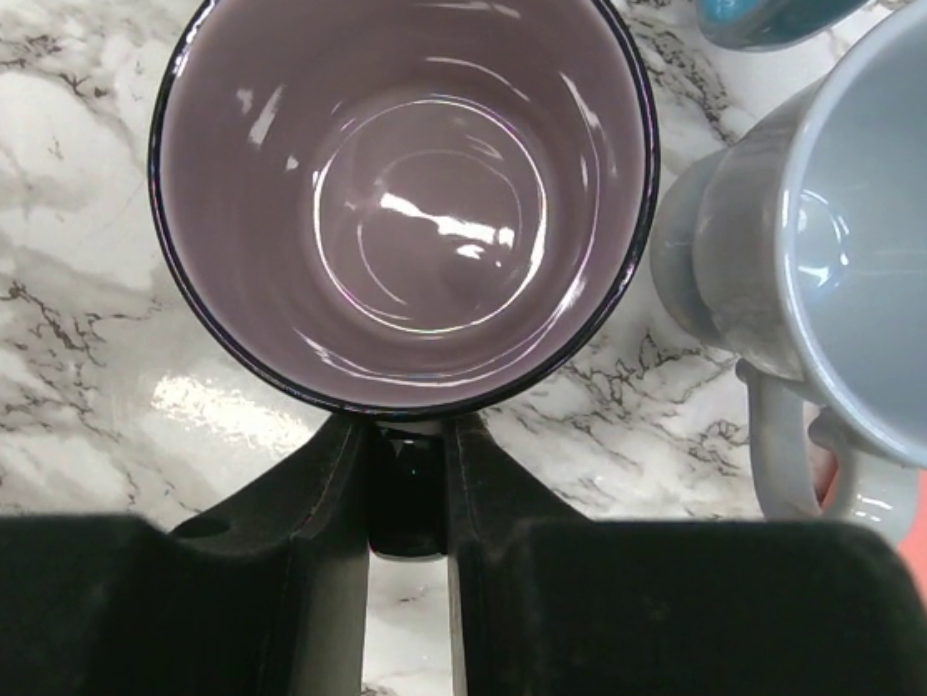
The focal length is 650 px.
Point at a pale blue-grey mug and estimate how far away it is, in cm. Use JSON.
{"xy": [867, 237], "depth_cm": 17.3}
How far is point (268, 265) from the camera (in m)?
0.132
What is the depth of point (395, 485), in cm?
12.8
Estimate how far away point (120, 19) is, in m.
0.194
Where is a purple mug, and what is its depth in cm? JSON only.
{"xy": [403, 169], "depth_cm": 14.3}
